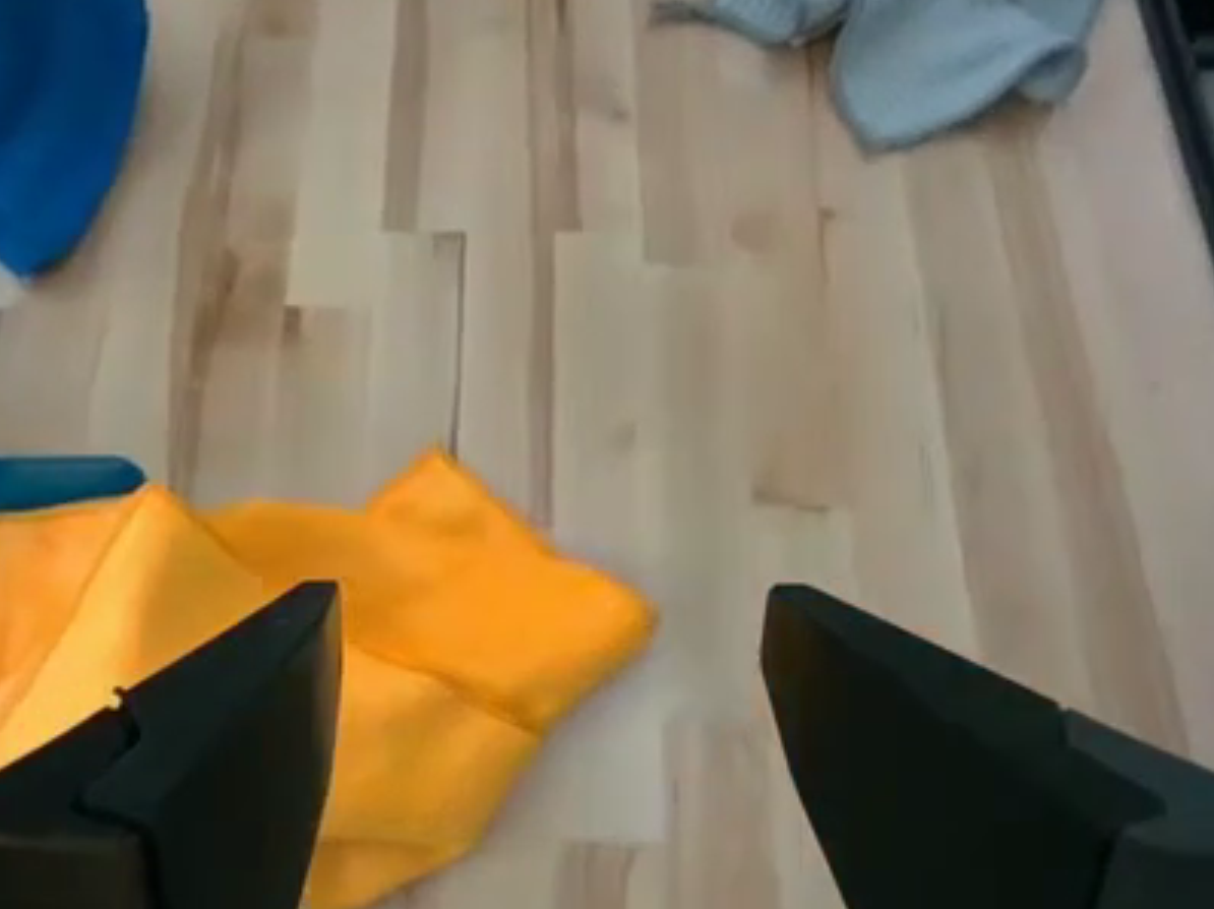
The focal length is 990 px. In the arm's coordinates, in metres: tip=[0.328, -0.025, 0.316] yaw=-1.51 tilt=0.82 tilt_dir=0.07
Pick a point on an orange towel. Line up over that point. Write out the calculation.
Orange towel: pixel (370, 642)
Where the gripper would land: (508, 859)
Gap right in the picture ≈ -0.054 m
Gap up in the picture ≈ 0.079 m
Picture right, in the arm's axes = (cos(yaw), sin(yaw)) = (cos(-1.51), sin(-1.51)) = (0.061, -0.998)
Picture up, in the arm's axes = (-sin(yaw), cos(yaw)) = (0.998, 0.061)
Move = gap right × picture right + gap up × picture up = -0.054 × (0.061, -0.998) + 0.079 × (0.998, 0.061) = (0.076, 0.059) m
New position = tip + move = (0.328, -0.025) + (0.076, 0.059) = (0.404, 0.034) m
Distance to move = √(0.076² + 0.059²) = 0.096 m
Lined up to begin with (within 0.02 m)? 0.096 ≥ 0.02, so no
